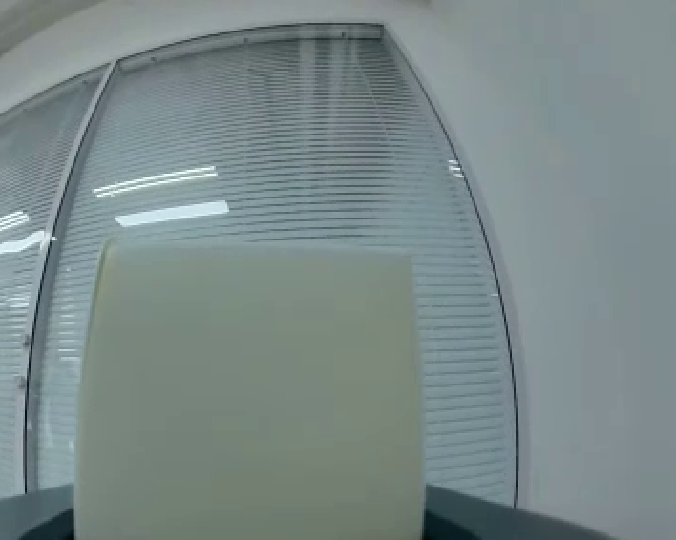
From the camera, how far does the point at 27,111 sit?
0.830m

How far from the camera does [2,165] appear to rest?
0.679m

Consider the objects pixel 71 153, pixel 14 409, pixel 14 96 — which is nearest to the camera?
pixel 14 409

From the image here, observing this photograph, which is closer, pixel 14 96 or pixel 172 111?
pixel 172 111

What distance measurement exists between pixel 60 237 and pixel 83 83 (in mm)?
920

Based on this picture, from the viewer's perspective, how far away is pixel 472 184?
2.416 ft

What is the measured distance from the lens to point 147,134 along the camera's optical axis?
2.413 feet

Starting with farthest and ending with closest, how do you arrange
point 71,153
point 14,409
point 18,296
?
point 71,153 → point 18,296 → point 14,409

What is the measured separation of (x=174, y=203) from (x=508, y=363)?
82.5cm

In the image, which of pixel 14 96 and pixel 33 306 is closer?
pixel 33 306

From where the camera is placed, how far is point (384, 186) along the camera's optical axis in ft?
2.340

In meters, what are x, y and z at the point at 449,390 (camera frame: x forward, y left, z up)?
(0.537, -0.222, -0.219)

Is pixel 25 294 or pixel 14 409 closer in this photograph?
pixel 14 409

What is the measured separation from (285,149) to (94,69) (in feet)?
3.716

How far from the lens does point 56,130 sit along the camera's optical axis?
2.463ft

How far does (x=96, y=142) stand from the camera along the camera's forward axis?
2.363 ft

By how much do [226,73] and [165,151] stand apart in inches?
15.97

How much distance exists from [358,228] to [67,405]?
0.763 metres

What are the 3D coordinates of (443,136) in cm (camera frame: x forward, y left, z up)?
(81.5, -30.3, 36.8)

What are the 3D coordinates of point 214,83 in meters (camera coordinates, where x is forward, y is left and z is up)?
(0.857, 0.367, 0.650)

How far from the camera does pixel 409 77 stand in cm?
94.1

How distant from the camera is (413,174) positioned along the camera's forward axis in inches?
29.15

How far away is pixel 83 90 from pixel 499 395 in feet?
5.750
